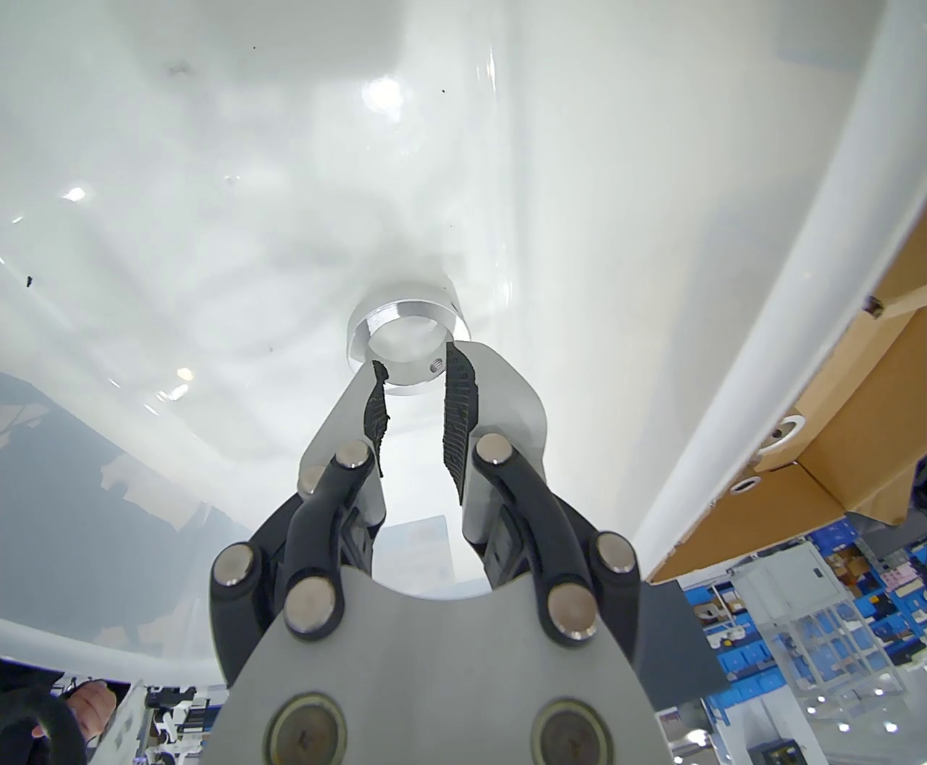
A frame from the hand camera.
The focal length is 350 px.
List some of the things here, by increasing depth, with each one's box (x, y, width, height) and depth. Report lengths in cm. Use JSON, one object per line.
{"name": "silver metal ring", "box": [347, 283, 123, 112], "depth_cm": 14.4}
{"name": "brown cardboard box", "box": [651, 464, 193, 118], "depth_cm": 31.5}
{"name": "blue storage bin", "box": [759, 668, 27, 25], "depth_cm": 316.6}
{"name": "blue storage bin", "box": [734, 676, 29, 25], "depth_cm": 318.5}
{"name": "blue storage bin", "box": [743, 642, 24, 24], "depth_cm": 339.6}
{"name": "blue storage bin", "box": [719, 649, 29, 23], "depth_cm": 343.6}
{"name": "blue storage bin", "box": [684, 587, 30, 19], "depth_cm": 422.5}

